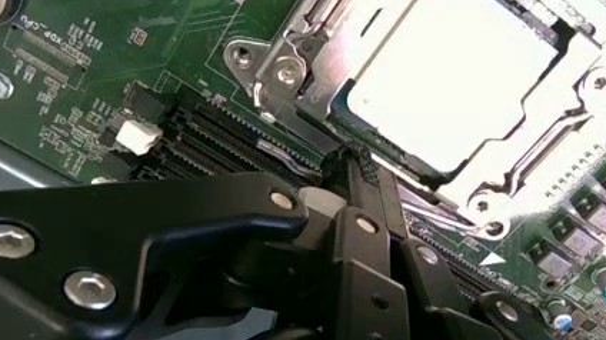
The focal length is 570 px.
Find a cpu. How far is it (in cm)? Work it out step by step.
Pixel: (463, 77)
Edges: (399, 147), (505, 10)
Size in the image = sqrt((505 - 399)^2 + (147 - 10)^2) = 173 px
Physical size: about 4.4 cm
Distance = focal length * physical size / size in the image = 570 * 4.4 / 173 = 14.5 cm
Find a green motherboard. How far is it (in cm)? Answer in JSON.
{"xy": [120, 13], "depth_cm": 15.0}
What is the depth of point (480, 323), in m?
0.105
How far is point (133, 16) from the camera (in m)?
0.150
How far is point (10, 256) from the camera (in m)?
0.074
